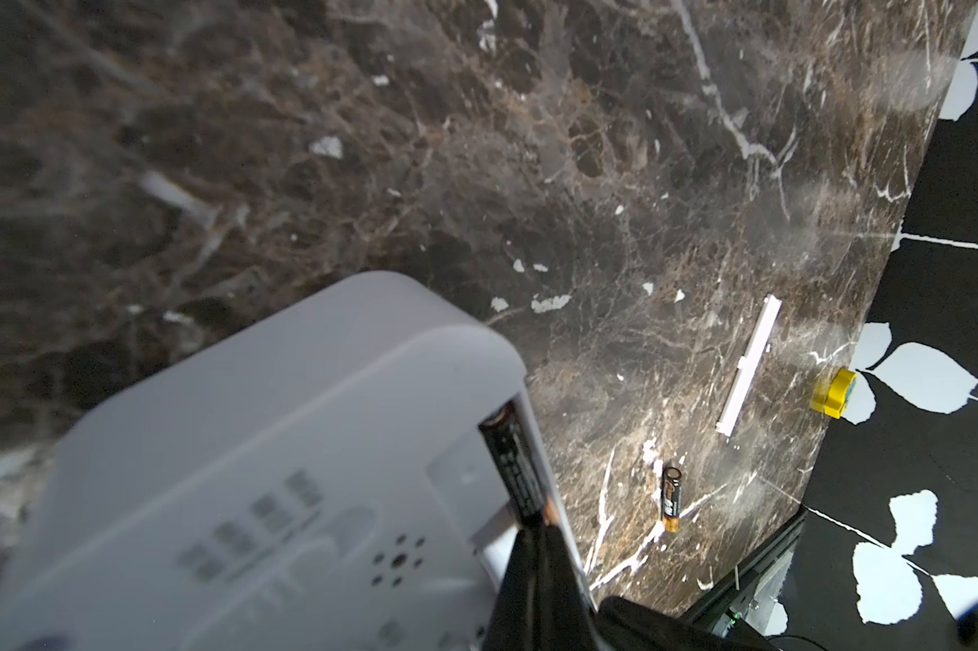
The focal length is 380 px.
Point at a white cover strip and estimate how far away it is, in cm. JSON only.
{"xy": [750, 366], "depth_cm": 26.9}
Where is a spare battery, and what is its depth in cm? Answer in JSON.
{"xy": [672, 499], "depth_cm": 23.1}
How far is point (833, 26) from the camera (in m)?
0.22
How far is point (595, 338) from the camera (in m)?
0.16
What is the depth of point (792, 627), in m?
0.61
